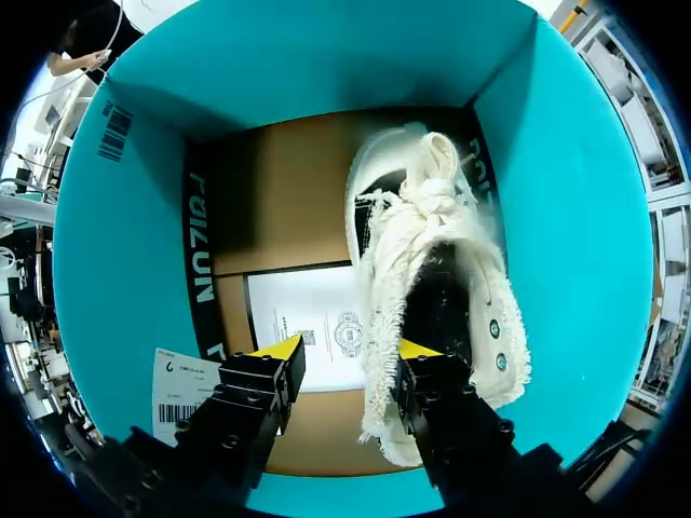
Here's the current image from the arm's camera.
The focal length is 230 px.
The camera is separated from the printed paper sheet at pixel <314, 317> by 0.18 metres.
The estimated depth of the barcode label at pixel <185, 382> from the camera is 0.12 metres.
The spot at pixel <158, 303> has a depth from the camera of 0.11 metres.
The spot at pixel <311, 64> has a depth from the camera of 0.11 metres.
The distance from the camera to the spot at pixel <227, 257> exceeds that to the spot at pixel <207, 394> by 0.05 metres.
